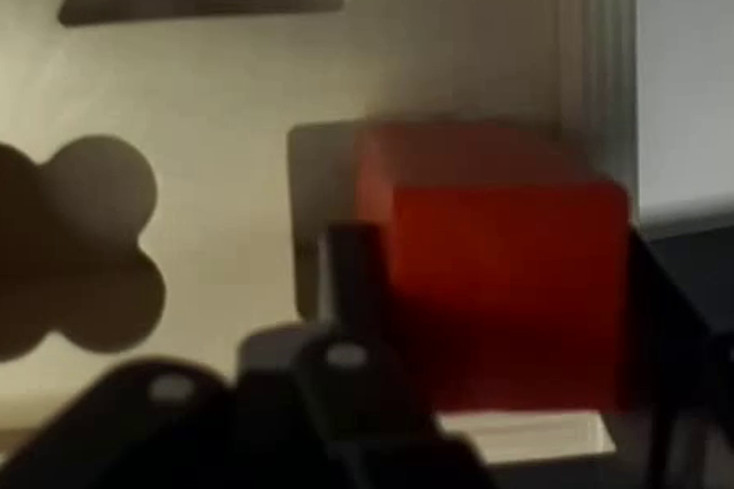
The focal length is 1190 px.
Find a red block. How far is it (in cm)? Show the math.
Location: (499, 218)
Endpoints: (387, 267), (626, 267)
Size in pixels = 626 - 387 = 239 px
Real size ≈ 2.9 cm
Distance = focal length × real size / size in pixels = 1190 × 2.9 / 239 = 14.4 cm
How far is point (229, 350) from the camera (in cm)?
20.7
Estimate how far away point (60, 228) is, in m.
0.21
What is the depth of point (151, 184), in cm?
20.7
